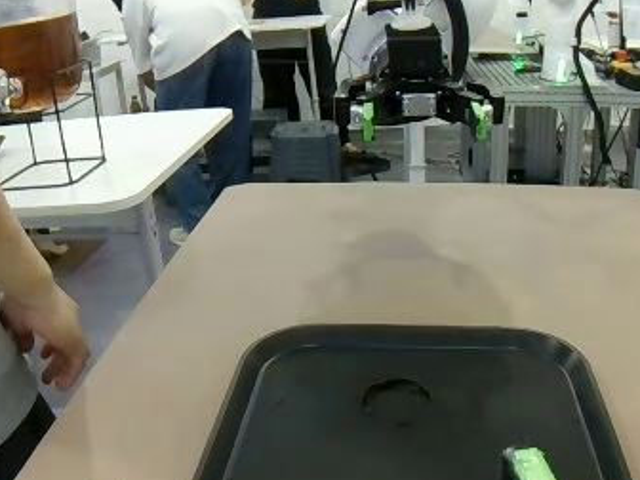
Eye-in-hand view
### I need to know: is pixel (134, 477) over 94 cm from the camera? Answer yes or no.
no

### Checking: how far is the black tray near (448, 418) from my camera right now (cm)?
46.4 cm

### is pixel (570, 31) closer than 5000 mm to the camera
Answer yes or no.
yes

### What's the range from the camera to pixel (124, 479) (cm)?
41.9 cm

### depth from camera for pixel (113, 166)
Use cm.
105.0 cm

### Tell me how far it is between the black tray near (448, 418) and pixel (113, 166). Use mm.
758 mm

